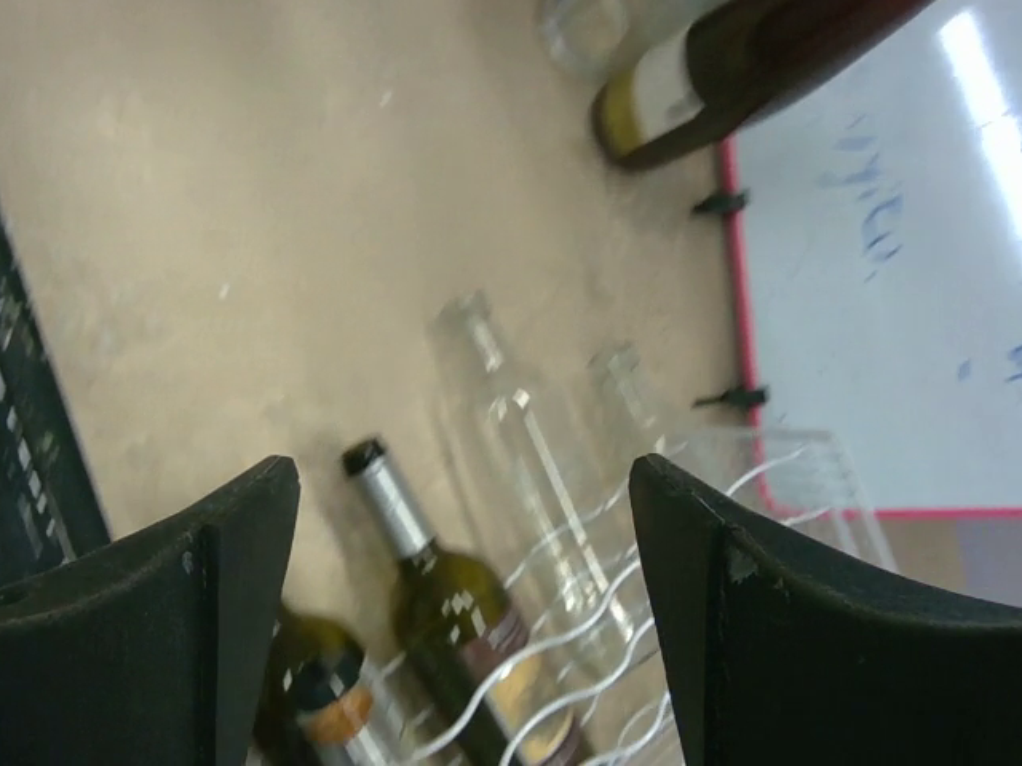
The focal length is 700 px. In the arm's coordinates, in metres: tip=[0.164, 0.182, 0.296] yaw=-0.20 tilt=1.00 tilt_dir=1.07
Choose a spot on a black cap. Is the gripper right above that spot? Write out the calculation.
Black cap: pixel (356, 458)
Spot straight below the gripper: (265, 436)
Offset right in the image ≈ 0.044 m
Offset up in the image ≈ -0.011 m
Image right, in the arm's axes = (cos(yaw), sin(yaw)) = (cos(-0.20), sin(-0.20)) = (0.980, -0.199)
Image up, in the arm's axes = (-sin(yaw), cos(yaw)) = (0.199, 0.980)
Move = offset right × image right + offset up × image up = 0.044 × (0.980, -0.199) + (-0.011) × (0.199, 0.980) = (0.041, -0.020) m
Target = tip + move = (0.164, 0.182) + (0.041, -0.020) = (0.205, 0.162) m
Distance to move = √(0.041² + (-0.020)²) = 0.046 m
Lined up (within 0.02 m)? 0.046 ≥ 0.02, so no
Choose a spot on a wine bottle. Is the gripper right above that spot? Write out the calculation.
Wine bottle: pixel (760, 51)
Spot straight below the gripper: (265, 436)
Offset right in the image ≈ 0.241 m
Offset up in the image ≈ 0.214 m
Image right, in the arm's axes = (cos(yaw), sin(yaw)) = (cos(-0.20), sin(-0.20)) = (0.980, -0.199)
Image up, in the arm's axes = (-sin(yaw), cos(yaw)) = (0.199, 0.980)
Move = offset right × image right + offset up × image up = 0.241 × (0.980, -0.199) + 0.214 × (0.199, 0.980) = (0.279, 0.162) m
Target = tip + move = (0.164, 0.182) + (0.279, 0.162) = (0.443, 0.344) m
Distance to move = √(0.279² + 0.162²) = 0.323 m
Lined up (within 0.02 m)? 0.323 ≥ 0.02, so no
